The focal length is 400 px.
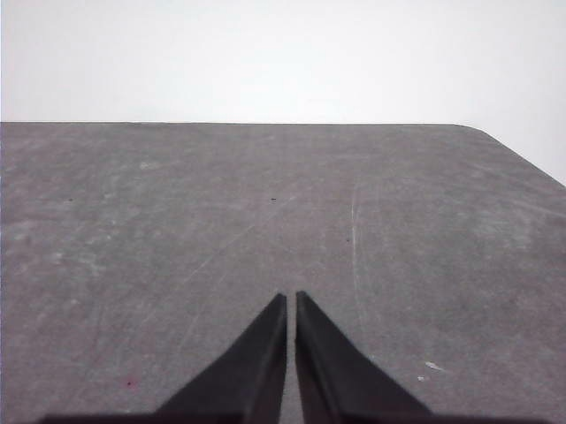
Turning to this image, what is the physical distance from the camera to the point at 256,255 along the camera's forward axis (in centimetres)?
36.6

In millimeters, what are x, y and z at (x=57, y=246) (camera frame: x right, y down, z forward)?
(-214, 33, 368)

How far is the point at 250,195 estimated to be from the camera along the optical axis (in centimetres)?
47.0

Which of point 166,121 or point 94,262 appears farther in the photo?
point 166,121

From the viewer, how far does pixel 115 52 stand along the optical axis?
0.65m

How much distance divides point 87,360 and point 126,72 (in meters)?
0.54

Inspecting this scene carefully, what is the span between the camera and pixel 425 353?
27.4cm

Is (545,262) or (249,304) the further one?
(545,262)

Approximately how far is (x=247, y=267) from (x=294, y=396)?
0.13m

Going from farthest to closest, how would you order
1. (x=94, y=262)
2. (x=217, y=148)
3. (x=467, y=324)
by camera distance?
(x=217, y=148), (x=94, y=262), (x=467, y=324)

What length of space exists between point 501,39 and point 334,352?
74.4 centimetres

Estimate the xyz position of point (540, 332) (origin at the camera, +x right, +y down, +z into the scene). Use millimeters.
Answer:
(184, 90, 295)

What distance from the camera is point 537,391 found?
25.1cm

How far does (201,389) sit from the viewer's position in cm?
7.4

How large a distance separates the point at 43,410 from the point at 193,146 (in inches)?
17.10

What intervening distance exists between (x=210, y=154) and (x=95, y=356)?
364mm

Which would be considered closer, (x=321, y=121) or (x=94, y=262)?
(x=94, y=262)

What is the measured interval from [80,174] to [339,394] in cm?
52.0

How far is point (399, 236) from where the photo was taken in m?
0.40

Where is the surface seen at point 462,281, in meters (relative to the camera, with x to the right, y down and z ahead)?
(0.146, 0.060, 0.343)

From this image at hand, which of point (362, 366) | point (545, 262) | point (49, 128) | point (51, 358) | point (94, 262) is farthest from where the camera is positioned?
point (49, 128)

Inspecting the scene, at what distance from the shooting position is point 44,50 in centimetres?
64.1

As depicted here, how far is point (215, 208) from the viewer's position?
0.44 meters
